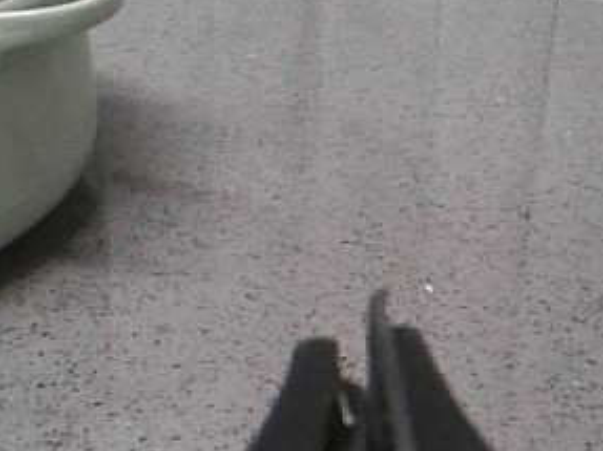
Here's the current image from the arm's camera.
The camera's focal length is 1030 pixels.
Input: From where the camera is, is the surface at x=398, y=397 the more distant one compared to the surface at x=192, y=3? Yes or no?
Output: no
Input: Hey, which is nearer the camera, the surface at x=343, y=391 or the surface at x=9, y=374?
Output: the surface at x=343, y=391
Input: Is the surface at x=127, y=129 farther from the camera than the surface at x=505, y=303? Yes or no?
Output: yes
